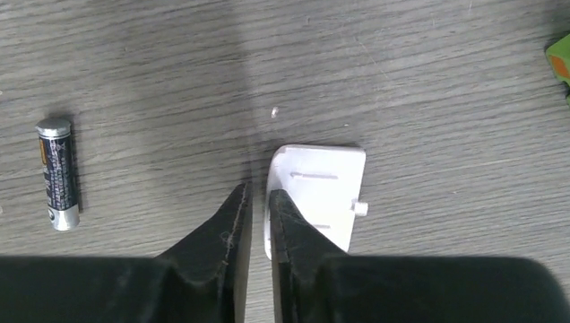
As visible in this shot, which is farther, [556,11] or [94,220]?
[94,220]

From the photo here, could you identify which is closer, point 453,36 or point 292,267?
point 292,267

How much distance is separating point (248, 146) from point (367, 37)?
5.6cm

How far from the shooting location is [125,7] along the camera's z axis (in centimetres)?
11.7

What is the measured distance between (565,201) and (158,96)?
0.17 meters

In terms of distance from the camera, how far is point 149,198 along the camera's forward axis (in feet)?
0.49

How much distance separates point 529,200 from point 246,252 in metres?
0.12

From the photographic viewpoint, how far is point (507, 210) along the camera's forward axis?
167mm

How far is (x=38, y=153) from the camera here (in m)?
0.14

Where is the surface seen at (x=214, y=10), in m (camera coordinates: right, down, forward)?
(-0.022, -0.048, 0.120)

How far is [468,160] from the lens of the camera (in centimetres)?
15.4

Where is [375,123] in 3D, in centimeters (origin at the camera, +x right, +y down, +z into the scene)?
(3.2, -1.4, 14.3)

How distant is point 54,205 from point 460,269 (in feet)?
0.47

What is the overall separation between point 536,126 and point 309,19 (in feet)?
0.32

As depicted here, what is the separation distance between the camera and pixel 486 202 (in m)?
0.16

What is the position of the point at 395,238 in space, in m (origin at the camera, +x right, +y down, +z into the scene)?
(0.047, 0.033, 0.169)

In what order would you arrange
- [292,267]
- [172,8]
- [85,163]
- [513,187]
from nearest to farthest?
[292,267]
[172,8]
[85,163]
[513,187]

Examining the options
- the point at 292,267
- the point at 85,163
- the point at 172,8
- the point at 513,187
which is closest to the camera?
the point at 292,267

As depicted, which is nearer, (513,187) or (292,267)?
(292,267)

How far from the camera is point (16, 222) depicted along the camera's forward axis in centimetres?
15.0

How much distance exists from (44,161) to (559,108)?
0.19 m

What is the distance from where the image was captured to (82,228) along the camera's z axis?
0.504 feet

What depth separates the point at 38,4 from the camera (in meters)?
0.11
